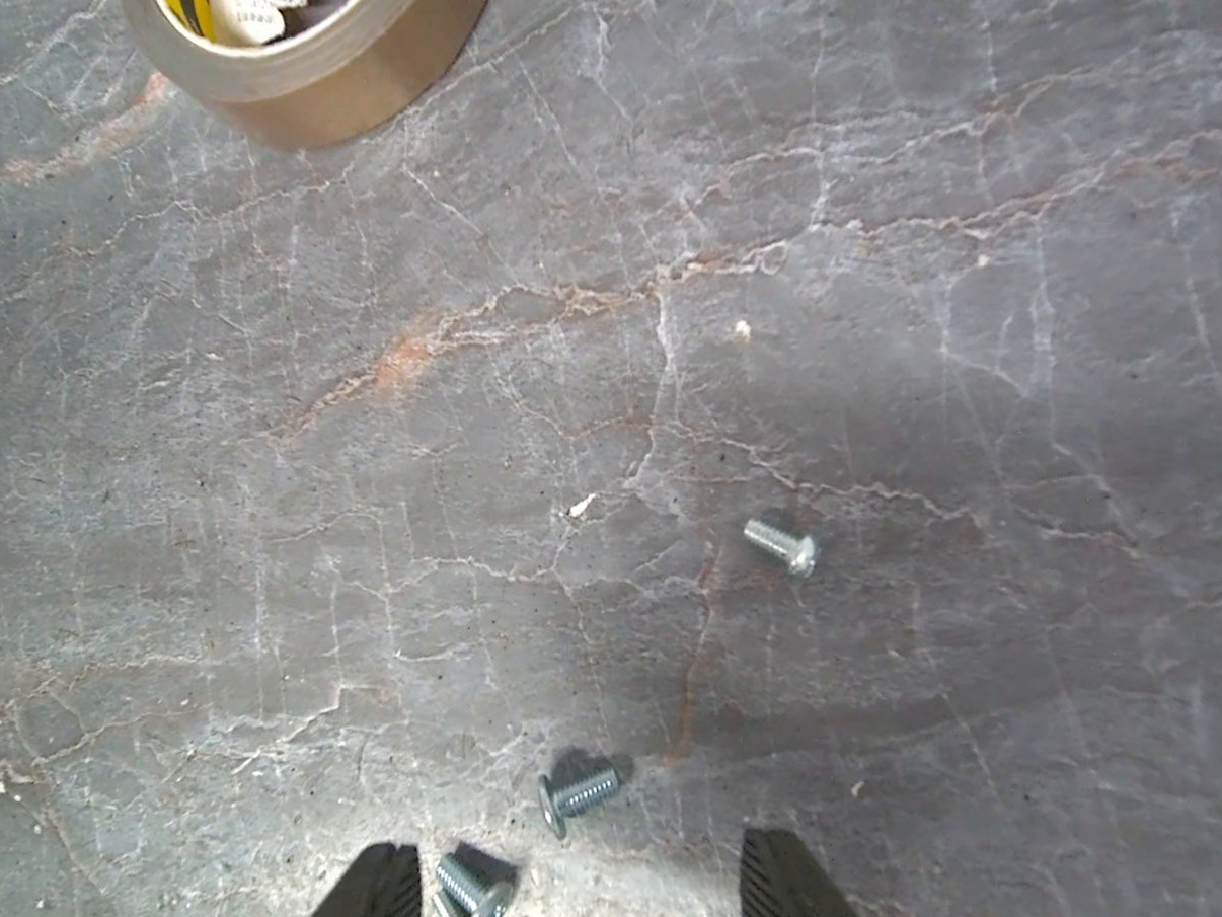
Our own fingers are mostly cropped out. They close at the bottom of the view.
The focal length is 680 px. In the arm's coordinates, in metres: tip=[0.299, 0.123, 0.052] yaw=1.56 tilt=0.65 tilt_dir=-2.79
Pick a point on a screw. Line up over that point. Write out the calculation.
Screw: pixel (482, 899)
Going straight down, the gripper lands at: (641, 805)
Error right in the picture ≈ -0.031 m
Error up in the picture ≈ -0.018 m
Picture right, in the arm's axes = (cos(yaw), sin(yaw)) = (cos(1.56), sin(1.56)) = (0.011, 1.000)
Picture up, in the arm's axes = (-sin(yaw), cos(yaw)) = (-1.000, 0.011)
Move = error right × picture right + error up × picture up = -0.031 × (0.011, 1.000) + (-0.018) × (-1.000, 0.011) = (0.018, -0.031) m
Target = tip + move = (0.299, 0.123) + (0.018, -0.031) = (0.317, 0.092) m
Length of the move = √(0.018² + (-0.031)²) = 0.036 m
Lined up to begin with (within 0.02 m)? 0.036 ≥ 0.02, so no
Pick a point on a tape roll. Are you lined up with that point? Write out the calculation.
Tape roll: pixel (313, 88)
Going straight down, the gripper lands at: (641, 805)
Error right in the picture ≈ -0.071 m
Error up in the picture ≈ 0.146 m
Picture right, in the arm's axes = (cos(yaw), sin(yaw)) = (cos(1.56), sin(1.56)) = (0.011, 1.000)
Picture up, in the arm's axes = (-sin(yaw), cos(yaw)) = (-1.000, 0.011)
Move = error right × picture right + error up × picture up = -0.071 × (0.011, 1.000) + 0.146 × (-1.000, 0.011) = (-0.147, -0.069) m
Target = tip + move = (0.299, 0.123) + (-0.147, -0.069) = (0.152, 0.054) m
Length of the move = √((-0.147)² + (-0.069)²) = 0.162 m
Lined up (within 0.02 m)? 0.162 ≥ 0.02, so no
